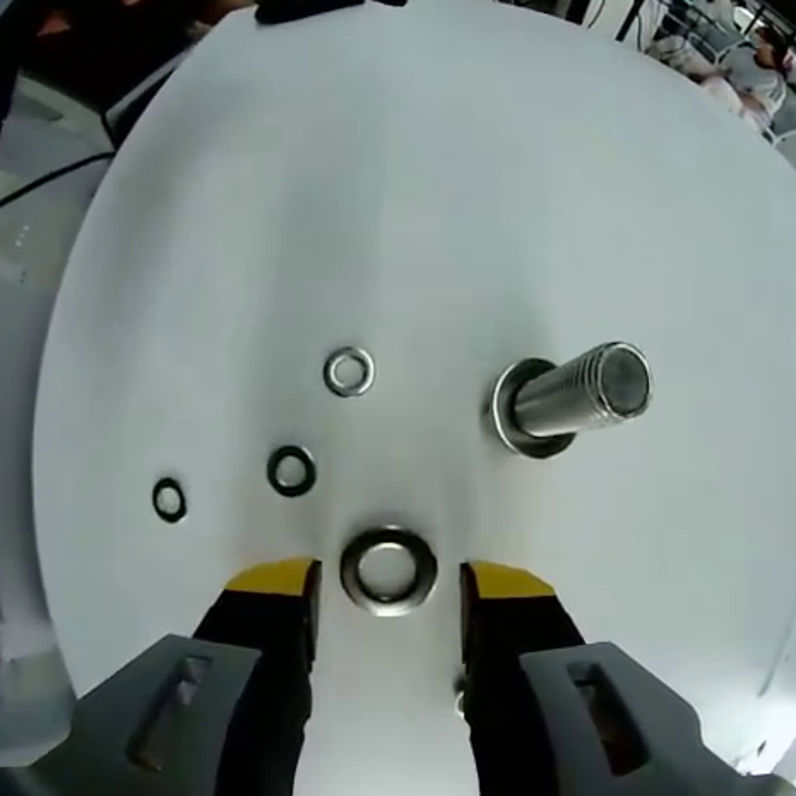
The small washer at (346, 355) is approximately 1.9 centimetres in width.
